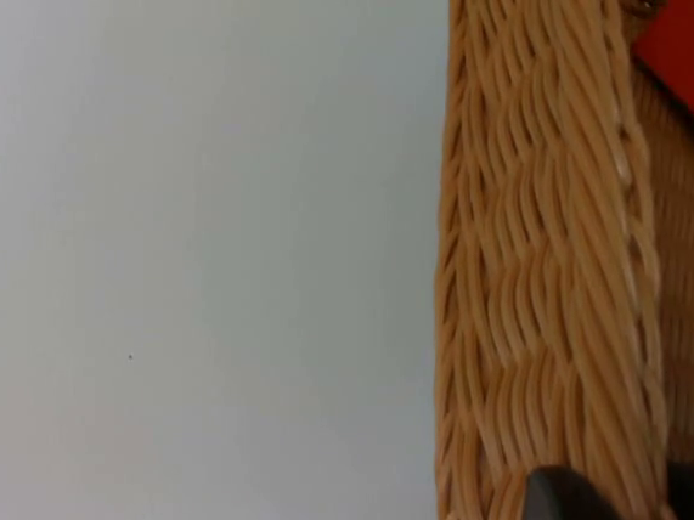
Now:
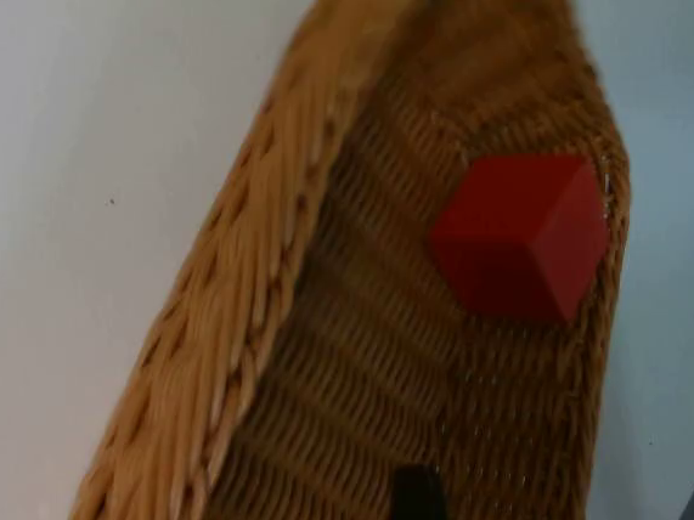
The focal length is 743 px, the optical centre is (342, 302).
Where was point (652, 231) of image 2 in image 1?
out of view
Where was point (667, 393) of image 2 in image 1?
out of view
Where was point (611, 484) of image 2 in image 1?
out of view
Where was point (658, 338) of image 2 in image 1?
out of view
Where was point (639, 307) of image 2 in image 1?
out of view
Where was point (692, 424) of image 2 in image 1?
out of view
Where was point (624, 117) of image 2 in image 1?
out of view
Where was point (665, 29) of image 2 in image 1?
out of view
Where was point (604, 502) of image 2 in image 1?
out of view
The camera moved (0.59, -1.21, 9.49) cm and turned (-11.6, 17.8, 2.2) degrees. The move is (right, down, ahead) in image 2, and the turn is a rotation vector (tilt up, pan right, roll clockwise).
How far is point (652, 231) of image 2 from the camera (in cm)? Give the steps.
Same point in image 1: out of view, so can't triangulate
Estimated depth ≈ 54.5 cm
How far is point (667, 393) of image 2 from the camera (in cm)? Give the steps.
Same point in image 1: out of view, so can't triangulate
Estimated depth ≈ 55.3 cm
